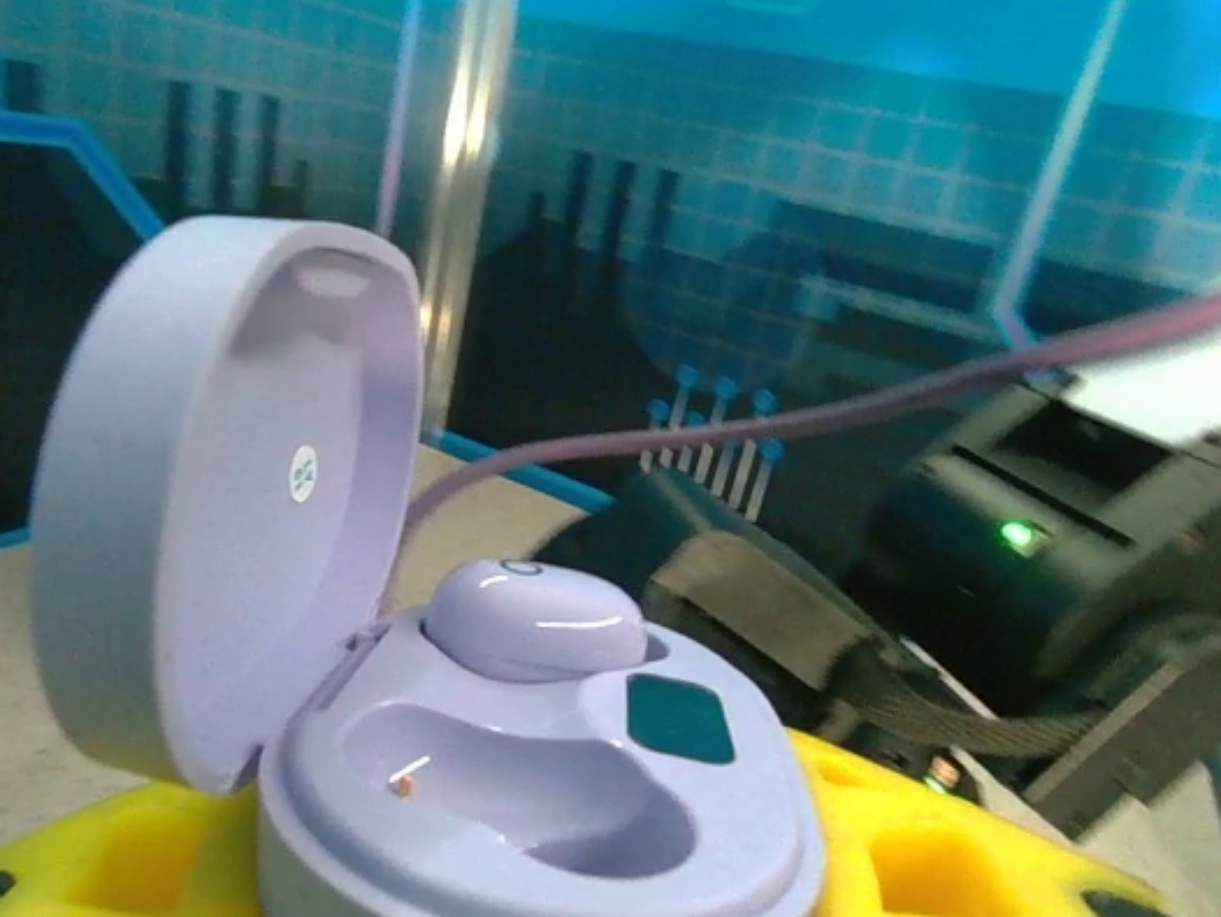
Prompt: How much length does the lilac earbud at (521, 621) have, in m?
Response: 0.020

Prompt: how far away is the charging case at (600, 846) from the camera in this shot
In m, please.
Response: 0.062

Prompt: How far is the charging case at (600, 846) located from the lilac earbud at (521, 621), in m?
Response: 0.021

